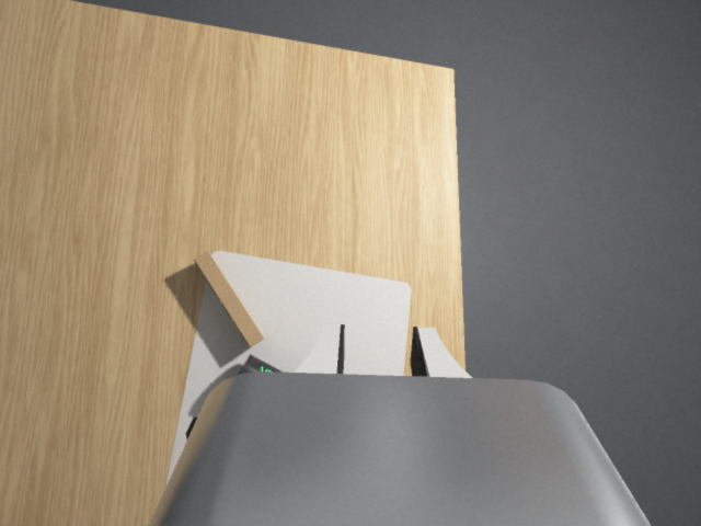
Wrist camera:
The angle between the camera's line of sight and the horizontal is 72 degrees.
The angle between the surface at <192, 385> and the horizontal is 0 degrees.
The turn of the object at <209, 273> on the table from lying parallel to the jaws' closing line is 54 degrees.
